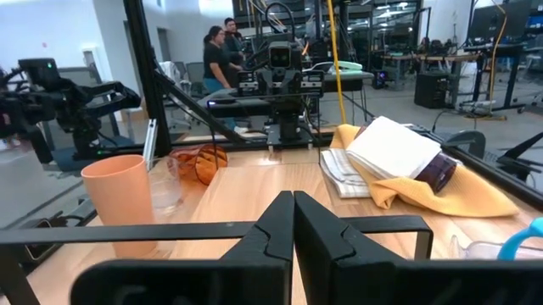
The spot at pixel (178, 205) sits 511mm from the camera.
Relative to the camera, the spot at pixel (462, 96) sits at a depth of 4763mm.
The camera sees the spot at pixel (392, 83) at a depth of 5449mm.
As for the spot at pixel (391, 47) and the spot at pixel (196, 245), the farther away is the spot at pixel (391, 47).
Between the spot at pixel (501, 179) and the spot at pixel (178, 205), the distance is 582mm.
